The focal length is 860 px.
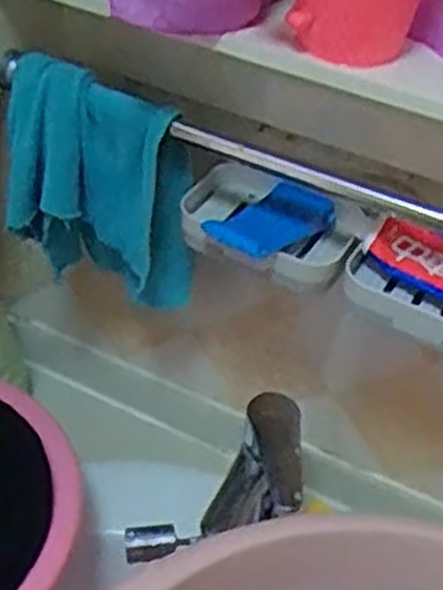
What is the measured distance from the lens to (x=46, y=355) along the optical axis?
3.081ft

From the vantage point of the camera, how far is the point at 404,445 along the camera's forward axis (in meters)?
0.774

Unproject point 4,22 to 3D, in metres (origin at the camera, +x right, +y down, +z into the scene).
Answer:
(-0.154, -0.193, 0.622)

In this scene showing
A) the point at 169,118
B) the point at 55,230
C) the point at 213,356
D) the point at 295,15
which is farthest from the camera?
the point at 213,356

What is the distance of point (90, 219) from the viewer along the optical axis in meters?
0.663

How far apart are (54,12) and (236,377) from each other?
1.270 feet

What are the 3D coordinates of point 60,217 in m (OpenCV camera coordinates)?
(-0.121, -0.058, 0.653)

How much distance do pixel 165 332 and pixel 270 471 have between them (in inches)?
8.00

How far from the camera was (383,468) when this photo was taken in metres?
0.798

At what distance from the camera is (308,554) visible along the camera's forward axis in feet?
1.894

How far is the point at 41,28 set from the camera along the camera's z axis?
63.2 centimetres

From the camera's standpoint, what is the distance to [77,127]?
63.2cm

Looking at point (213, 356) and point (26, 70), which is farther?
point (213, 356)

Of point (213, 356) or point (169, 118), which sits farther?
point (213, 356)

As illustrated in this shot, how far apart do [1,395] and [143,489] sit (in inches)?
6.97

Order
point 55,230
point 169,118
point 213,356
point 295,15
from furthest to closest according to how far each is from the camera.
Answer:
1. point 213,356
2. point 55,230
3. point 169,118
4. point 295,15

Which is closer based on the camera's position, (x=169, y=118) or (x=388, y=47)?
(x=388, y=47)

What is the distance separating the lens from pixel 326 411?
31.40 inches

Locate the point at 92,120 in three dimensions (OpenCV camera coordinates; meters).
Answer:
(-0.093, -0.126, 0.632)

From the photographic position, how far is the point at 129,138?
25.02 inches

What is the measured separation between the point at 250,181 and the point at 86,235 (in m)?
0.139

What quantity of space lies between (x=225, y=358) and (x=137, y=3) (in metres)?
0.402

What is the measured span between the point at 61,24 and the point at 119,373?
15.37 inches
